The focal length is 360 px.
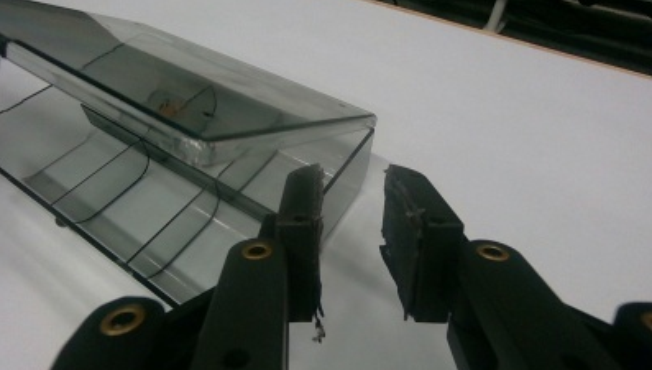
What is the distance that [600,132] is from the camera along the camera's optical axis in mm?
255

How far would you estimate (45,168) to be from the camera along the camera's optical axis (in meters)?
0.224

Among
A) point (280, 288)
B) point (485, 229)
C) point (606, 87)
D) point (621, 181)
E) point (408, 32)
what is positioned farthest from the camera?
point (408, 32)

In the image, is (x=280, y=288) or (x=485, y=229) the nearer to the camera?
(x=280, y=288)

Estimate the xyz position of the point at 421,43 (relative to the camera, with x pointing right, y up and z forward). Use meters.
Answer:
(0.087, 0.129, 0.325)

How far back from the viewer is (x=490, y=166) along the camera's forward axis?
0.762 feet

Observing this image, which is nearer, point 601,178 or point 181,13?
point 601,178

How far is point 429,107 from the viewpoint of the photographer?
10.59 inches

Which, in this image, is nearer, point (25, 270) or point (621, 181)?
point (25, 270)

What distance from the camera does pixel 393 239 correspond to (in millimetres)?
93

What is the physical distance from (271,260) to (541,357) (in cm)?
4.4

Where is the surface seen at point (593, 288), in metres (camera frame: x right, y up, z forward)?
(0.135, -0.052, 0.183)

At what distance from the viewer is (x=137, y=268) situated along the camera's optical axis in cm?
18.2

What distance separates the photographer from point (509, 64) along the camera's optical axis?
30.5 centimetres

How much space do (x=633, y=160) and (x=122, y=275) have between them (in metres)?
0.320

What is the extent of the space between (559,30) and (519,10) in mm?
203

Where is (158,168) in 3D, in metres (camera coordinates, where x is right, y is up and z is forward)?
(-0.106, 0.010, 0.222)

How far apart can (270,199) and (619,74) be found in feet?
1.012

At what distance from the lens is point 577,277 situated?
18.7cm

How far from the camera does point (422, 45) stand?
0.324 metres

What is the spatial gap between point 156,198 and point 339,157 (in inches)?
4.42

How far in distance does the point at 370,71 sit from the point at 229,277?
0.265 meters

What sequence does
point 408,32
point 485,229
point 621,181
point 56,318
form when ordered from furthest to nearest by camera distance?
point 408,32 > point 621,181 > point 485,229 > point 56,318
